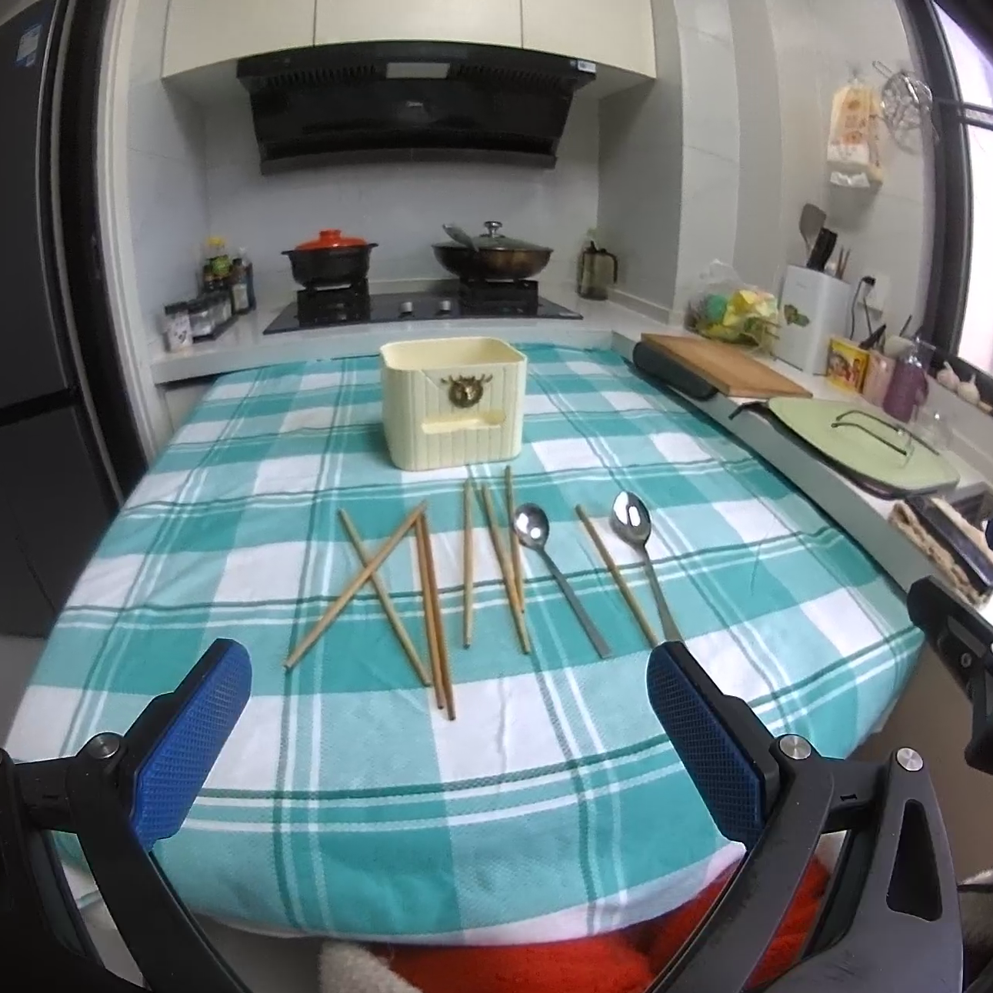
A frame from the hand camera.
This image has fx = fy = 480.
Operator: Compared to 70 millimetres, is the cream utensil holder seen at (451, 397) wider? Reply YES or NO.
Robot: YES
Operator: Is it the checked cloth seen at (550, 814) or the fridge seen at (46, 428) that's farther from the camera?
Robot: fridge
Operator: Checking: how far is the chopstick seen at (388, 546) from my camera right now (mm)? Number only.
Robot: 424
